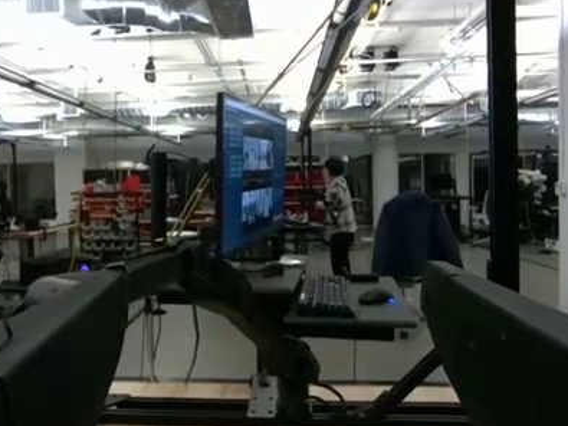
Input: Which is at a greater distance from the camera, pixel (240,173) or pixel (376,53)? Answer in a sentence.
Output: Between pixel (240,173) and pixel (376,53), the more distant from the lens is pixel (376,53).
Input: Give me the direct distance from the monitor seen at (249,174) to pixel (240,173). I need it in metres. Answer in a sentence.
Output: Going straight from the monitor seen at (249,174) to pixel (240,173) covers 0.09 metres.
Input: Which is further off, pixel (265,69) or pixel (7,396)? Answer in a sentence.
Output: Out of pixel (265,69) and pixel (7,396), the one further from the camera is pixel (265,69).
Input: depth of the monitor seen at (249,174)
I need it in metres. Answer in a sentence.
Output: The camera is separated from the monitor seen at (249,174) by 1.39 metres.
